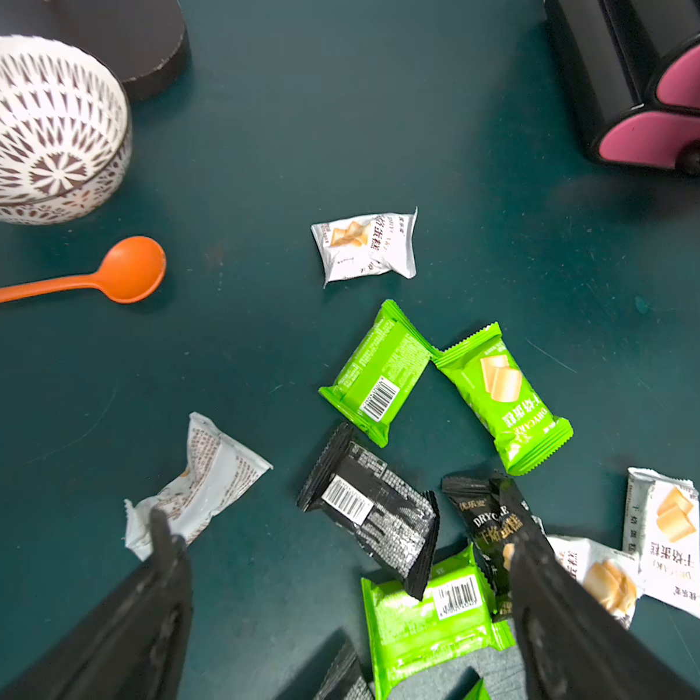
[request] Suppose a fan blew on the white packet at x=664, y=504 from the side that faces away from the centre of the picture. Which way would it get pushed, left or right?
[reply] left
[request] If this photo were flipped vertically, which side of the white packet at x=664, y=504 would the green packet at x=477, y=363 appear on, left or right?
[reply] left
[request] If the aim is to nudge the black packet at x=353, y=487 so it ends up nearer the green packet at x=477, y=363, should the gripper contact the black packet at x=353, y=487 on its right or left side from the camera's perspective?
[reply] left
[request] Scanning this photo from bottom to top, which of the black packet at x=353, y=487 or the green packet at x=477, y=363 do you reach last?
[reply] the green packet
